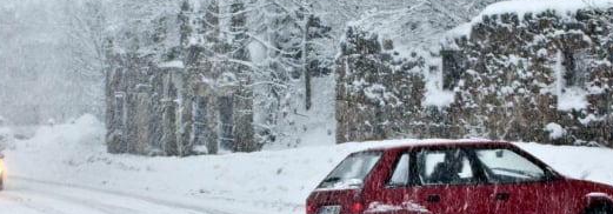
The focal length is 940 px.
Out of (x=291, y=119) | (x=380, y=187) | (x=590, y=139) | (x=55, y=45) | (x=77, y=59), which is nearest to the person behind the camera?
(x=380, y=187)

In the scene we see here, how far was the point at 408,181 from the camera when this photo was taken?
400 inches

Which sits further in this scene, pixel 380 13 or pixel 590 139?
pixel 380 13

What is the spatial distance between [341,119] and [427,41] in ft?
10.5

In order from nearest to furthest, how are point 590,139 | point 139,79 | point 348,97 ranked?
point 590,139 < point 348,97 < point 139,79

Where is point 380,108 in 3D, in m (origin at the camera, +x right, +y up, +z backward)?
(1.93, -0.05, -24.39)

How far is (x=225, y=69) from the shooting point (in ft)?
102

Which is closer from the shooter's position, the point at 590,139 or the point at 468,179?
the point at 468,179

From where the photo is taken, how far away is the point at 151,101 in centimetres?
3558

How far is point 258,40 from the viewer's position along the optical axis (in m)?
30.3

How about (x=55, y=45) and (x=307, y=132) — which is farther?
(x=55, y=45)

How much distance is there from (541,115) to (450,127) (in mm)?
3194

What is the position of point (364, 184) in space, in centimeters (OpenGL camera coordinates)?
(62, -83, -1005)

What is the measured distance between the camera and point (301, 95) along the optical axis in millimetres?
31380

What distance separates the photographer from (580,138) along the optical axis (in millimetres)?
18021

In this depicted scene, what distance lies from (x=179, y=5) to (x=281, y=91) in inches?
217

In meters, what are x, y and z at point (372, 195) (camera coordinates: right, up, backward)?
(0.70, -0.95, -9.96)

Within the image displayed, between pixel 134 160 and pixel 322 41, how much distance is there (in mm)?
7539

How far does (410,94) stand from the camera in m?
23.3

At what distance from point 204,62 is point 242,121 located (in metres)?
2.45

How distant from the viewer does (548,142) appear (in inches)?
735

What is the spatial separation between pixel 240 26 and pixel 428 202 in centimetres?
2145

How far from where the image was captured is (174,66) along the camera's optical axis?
108ft
